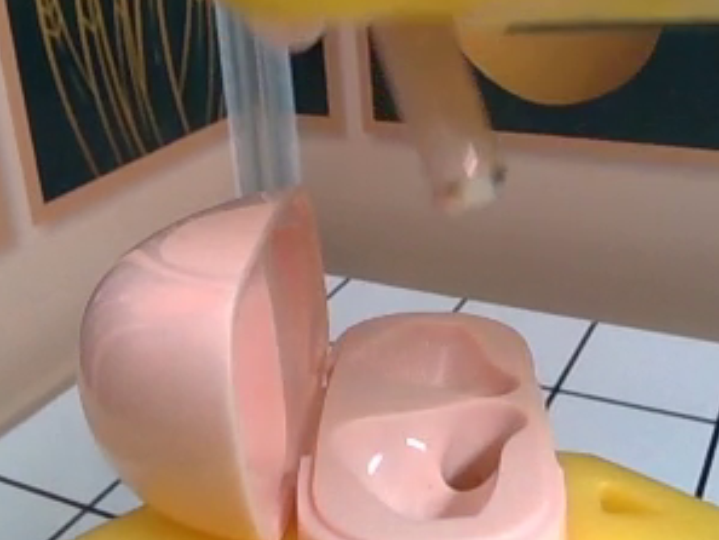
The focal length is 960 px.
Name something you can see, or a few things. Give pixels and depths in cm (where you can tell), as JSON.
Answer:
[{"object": "pale pink stemmed earbud", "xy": [444, 129], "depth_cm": 7.4}, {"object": "pale pink plastic charging case", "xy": [436, 480]}]

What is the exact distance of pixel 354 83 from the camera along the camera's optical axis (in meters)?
0.787

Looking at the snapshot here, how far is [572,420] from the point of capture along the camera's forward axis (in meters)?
0.579

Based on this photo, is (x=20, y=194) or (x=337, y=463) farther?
(x=20, y=194)

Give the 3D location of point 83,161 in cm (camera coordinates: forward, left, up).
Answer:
(67.9, 19.3, 7.7)

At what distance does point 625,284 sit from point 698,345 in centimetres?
10.5

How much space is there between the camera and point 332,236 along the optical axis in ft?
2.821

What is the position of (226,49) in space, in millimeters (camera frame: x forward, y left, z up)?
(793, 111, 184)

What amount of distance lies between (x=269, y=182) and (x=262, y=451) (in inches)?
30.40

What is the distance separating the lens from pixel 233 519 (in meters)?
0.081

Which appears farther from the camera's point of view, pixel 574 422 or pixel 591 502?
pixel 574 422

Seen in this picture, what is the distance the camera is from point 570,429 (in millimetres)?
572

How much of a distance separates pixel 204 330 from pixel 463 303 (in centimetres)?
65.7

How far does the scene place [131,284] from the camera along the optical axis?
3.24 inches

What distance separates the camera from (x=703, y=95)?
652 mm

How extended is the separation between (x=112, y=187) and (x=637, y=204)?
38.9 centimetres

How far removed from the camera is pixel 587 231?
73.7cm
